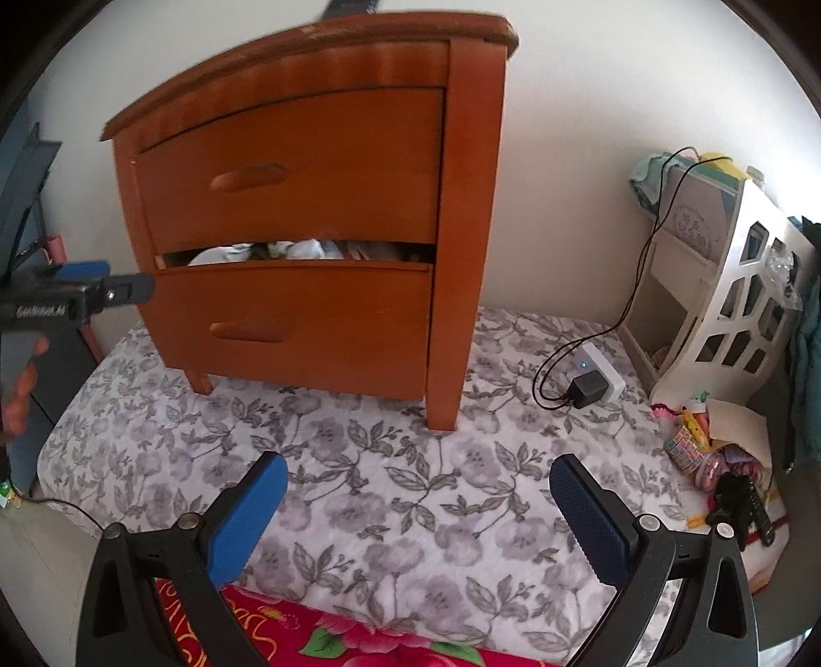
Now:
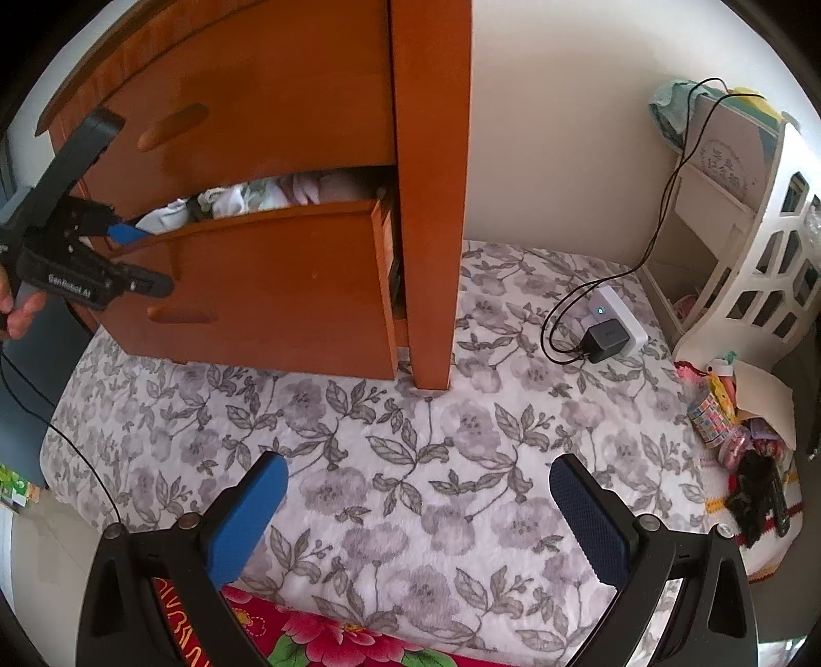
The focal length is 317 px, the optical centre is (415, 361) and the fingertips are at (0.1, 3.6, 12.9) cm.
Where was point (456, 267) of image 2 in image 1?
[472, 324]
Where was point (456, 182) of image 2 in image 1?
[478, 260]
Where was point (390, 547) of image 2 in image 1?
[408, 559]
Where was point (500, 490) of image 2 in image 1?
[501, 511]
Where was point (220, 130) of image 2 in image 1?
[296, 192]
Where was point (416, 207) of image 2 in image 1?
[447, 276]
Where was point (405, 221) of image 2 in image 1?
[437, 286]
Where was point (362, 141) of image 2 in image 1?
[409, 222]
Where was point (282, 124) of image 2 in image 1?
[349, 199]
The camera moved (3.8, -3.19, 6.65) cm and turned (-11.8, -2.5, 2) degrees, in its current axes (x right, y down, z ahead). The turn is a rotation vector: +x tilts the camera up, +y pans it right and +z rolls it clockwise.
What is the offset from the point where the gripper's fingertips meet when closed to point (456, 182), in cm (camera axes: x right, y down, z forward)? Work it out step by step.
Match in image 1: (478, 260)
Lens distortion: significant, but it mostly cancels in the depth
Without the rotation = (478, 260) rotated by (11.8, 2.5, -2) degrees = (494, 178)
Parallax in x = 494 − 456 = 38 px
Pixels from centre = 494 − 415 = 79 px
Depth = (focal length × move right − pixels from centre × move ahead) / parallax = (317 × 3.8 − 79 × 6.65) / 38 = (1204.6 − 525.35) / 38 = 679.25 / 38 = 17.9 cm
Right of the camera ≈ 2.7 cm
Down from the camera ≈ -11.6 cm
Offset = (right, down, depth) − fingertips = (2.7, -11.6, 17.9) − (0.1, 3.6, 12.9) = (2.6, -15.2, 5.0) cm
Would the fingertips close on that exact spot? no
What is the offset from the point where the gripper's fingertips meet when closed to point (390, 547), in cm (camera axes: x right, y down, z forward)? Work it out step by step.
Match in image 1: (408, 559)
Lens distortion: too large to triangulate
Estimated depth ≈ 28.4 cm
Right of the camera ≈ -2.5 cm
Down from the camera ≈ 19.0 cm
Offset = (right, down, depth) − fingertips = (-2.5, 19.0, 28.4) − (0.1, 3.6, 12.9) = (-2.6, 15.4, 15.5) cm
Would the fingertips close on that exact spot? no
